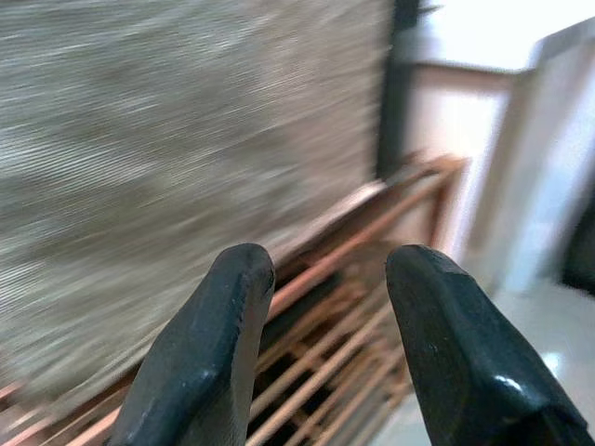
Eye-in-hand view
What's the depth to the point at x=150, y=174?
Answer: 205 mm or so.
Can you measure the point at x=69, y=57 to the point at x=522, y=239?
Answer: Roughly 1148 mm.
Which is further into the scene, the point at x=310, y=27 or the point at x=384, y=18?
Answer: I'd go with the point at x=384, y=18.
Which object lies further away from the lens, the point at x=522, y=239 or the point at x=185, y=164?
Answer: Probably the point at x=522, y=239.
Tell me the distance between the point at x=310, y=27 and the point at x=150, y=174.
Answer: Around 146 mm.
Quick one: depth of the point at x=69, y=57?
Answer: Close to 159 mm.
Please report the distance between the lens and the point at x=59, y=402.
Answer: 227 mm.
